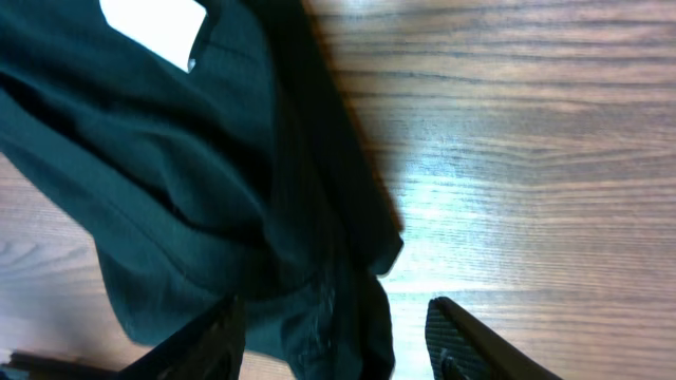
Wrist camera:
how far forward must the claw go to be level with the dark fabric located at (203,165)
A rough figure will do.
Approximately 9 centimeters.
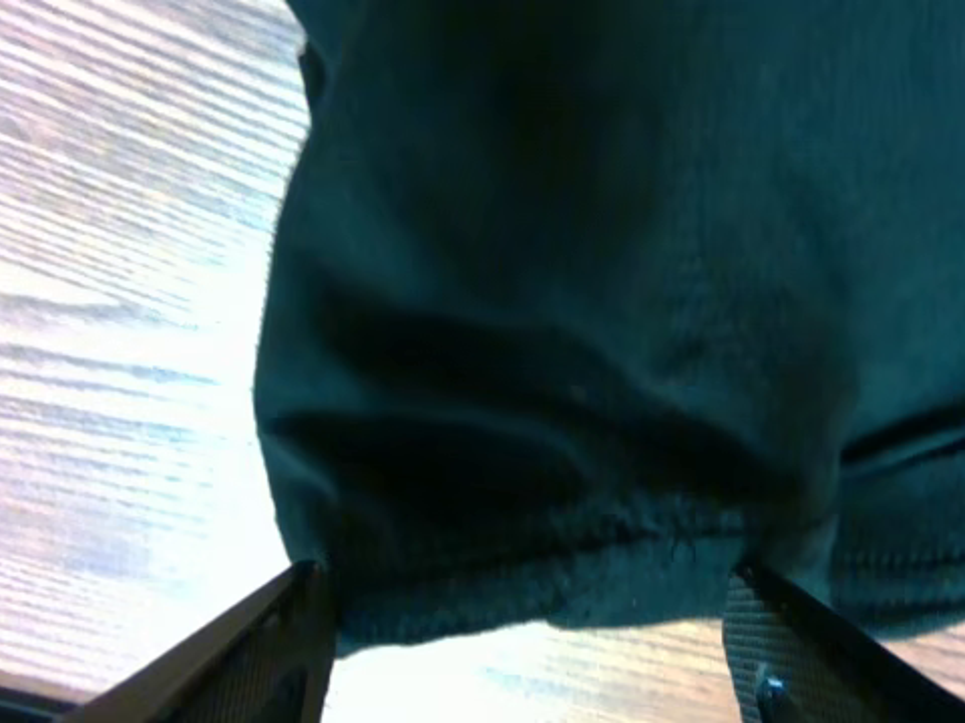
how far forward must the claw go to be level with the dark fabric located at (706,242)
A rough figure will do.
Approximately 8 centimeters.
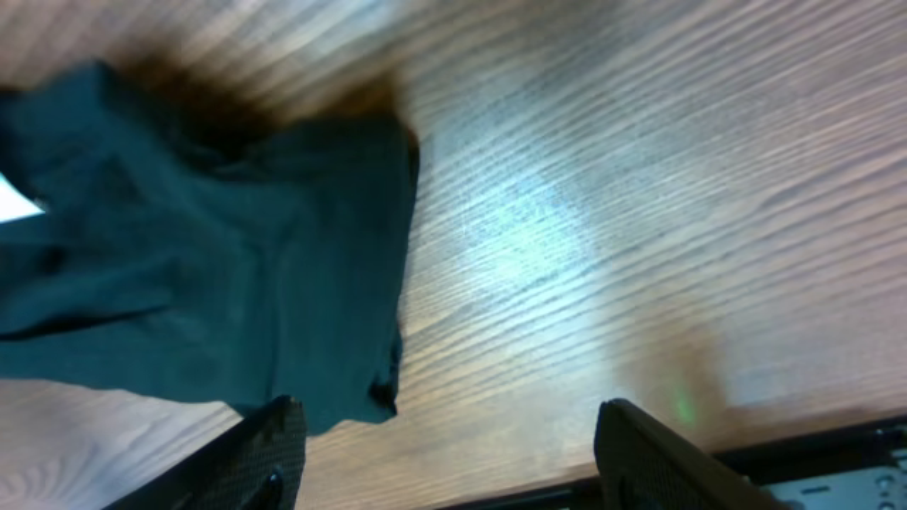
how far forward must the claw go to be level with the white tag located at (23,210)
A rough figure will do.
Approximately 8 centimeters.
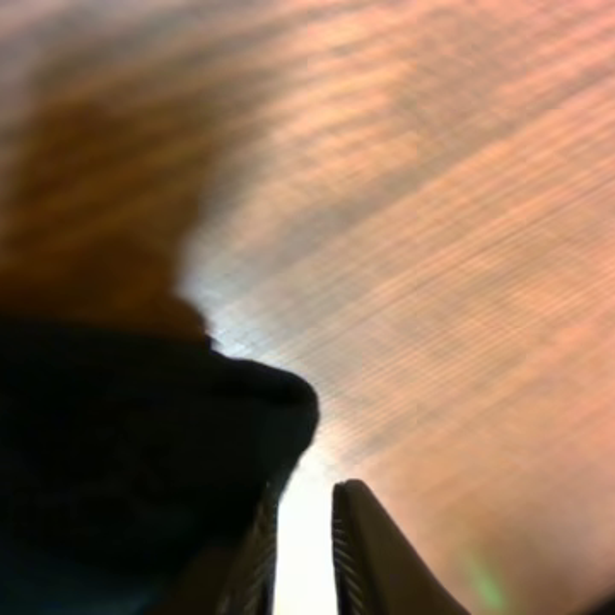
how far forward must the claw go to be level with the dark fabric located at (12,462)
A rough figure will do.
Approximately 3 centimeters.
